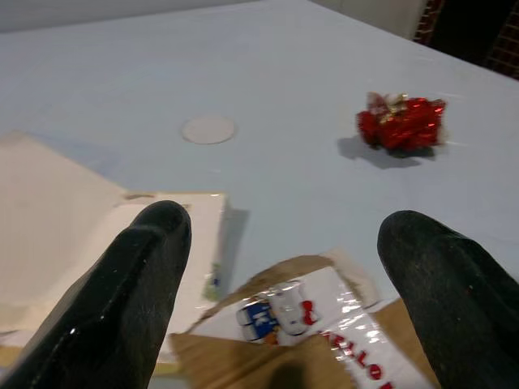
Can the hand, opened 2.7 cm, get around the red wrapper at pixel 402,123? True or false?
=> false
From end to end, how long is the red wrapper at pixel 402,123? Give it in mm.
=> 64 mm
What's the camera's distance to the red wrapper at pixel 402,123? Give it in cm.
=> 25.2 cm
